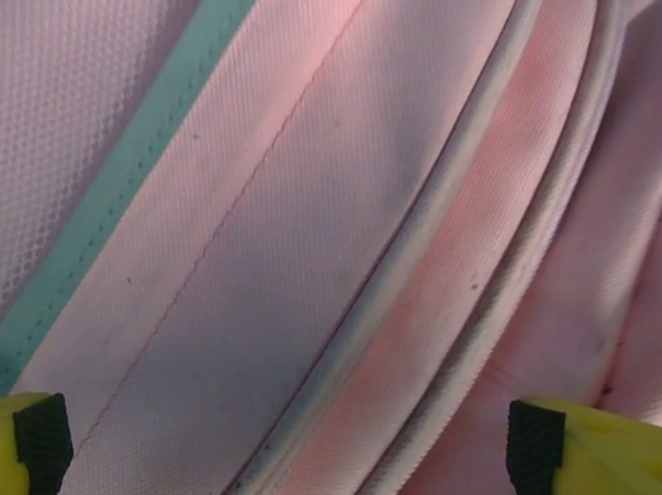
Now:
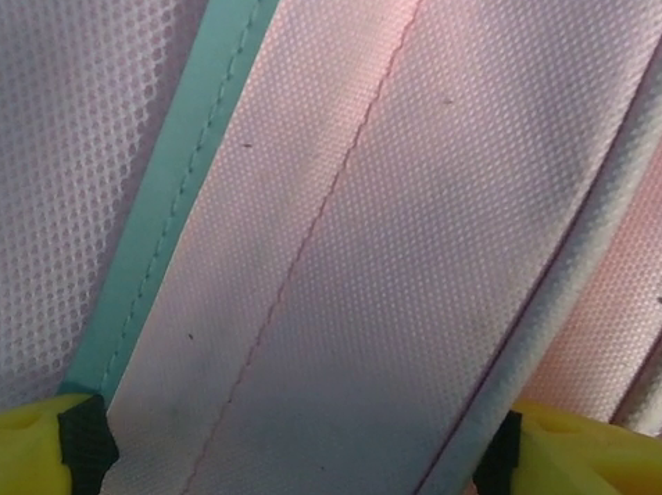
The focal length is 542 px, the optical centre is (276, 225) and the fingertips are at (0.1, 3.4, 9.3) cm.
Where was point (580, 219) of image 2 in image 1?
[414, 208]
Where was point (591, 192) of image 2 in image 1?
[422, 191]
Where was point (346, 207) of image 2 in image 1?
[261, 189]
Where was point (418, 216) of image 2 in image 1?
[310, 200]
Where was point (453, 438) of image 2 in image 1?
[319, 361]
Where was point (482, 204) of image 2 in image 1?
[353, 195]
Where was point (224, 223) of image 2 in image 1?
[169, 193]
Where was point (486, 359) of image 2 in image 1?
[346, 303]
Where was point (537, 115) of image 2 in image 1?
[394, 138]
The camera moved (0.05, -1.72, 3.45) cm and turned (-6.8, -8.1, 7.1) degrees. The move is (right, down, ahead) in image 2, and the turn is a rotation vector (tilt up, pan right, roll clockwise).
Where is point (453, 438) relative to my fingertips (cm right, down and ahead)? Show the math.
Match in image 1: (319, 361)
Lens distortion: small
With the camera's turn undone = (319, 361) rotated by (6.8, 8.1, -7.1) degrees = (408, 286)
Disparity in y = 286 - 438 = -152 px
Pixels from centre = 286 - 225 = 61 px
Depth = (focal length · move down - pixels from centre · move ahead) / disparity = (542 · (-1.72) - 61 · 3.45) / (-152) = (-932.24 - 210.45) / (-152) = -1142.69 / (-152) = 7.5 cm
Right of the camera = (x - centre x) · depth / focal length = (453 - 276) · 7.5 / 542 = 2.4 cm
Down from the camera = (y - centre y) · depth / focal length = (438 - 225) · 7.5 / 542 = 2.9 cm
From the fingertips = (right, down, depth) - fingertips = (2.4, 2.9, 7.5) - (0.1, 3.4, 9.3) = (2.3, -0.5, -1.8) cm
Would the fingertips close on that exact spot? maybe
